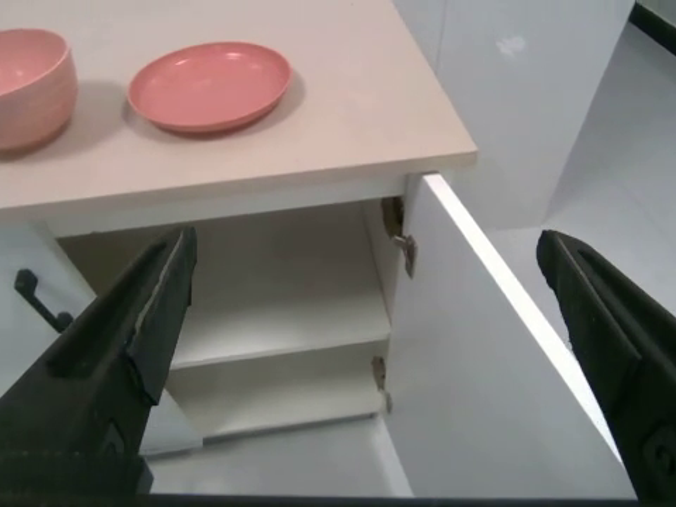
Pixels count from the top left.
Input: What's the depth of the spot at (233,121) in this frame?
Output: 18.0 in
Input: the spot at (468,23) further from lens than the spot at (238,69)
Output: Yes
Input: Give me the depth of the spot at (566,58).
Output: 42.6 in
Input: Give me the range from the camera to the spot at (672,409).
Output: 3.0 in
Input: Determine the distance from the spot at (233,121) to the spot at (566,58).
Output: 37.6 in
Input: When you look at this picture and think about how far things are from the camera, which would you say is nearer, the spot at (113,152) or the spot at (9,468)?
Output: The spot at (9,468)
